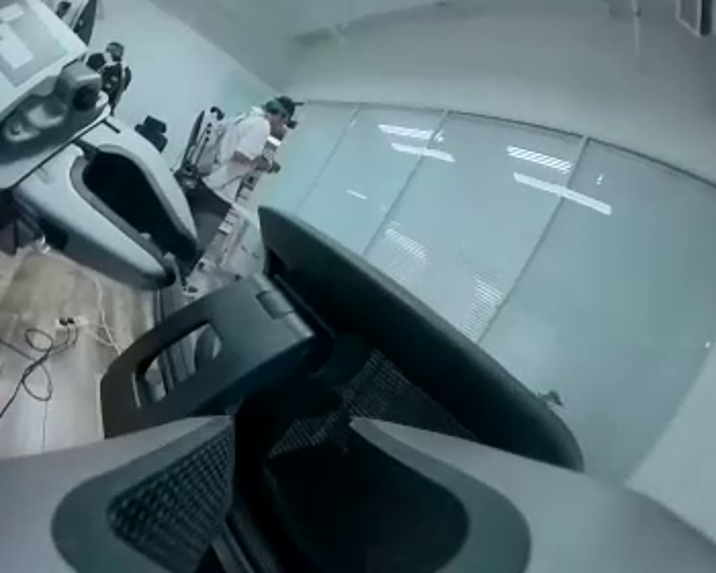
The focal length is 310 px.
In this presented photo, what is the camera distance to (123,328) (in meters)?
1.507

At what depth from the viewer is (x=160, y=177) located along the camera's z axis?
0.183m

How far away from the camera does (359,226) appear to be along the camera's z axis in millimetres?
2851

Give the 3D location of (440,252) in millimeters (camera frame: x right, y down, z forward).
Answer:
(614, -244, 2297)

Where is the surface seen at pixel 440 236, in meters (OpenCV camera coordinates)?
(0.627, -0.371, 2.332)

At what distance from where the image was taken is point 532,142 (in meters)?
2.047

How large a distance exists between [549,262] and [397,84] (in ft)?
7.931

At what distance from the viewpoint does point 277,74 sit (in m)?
4.422

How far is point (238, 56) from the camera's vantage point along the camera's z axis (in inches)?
152.85

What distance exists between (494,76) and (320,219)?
212.5 cm

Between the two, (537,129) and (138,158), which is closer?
(138,158)

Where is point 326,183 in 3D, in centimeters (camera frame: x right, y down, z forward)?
(-32.7, -114.0, 329.7)

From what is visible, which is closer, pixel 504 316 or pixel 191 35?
pixel 504 316

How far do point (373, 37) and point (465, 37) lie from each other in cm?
150.9

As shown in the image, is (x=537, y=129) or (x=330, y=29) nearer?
(x=537, y=129)

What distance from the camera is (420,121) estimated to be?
8.927 feet

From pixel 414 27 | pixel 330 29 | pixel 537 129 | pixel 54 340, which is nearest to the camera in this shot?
pixel 54 340

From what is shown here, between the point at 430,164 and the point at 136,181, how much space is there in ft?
8.753

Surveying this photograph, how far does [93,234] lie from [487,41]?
3.503 m

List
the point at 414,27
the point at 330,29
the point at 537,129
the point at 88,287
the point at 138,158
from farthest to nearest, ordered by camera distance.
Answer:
the point at 330,29 > the point at 414,27 > the point at 537,129 > the point at 88,287 > the point at 138,158

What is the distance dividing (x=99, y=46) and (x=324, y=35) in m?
3.443

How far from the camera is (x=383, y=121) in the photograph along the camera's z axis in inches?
118.96

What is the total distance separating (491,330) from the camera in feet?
6.361
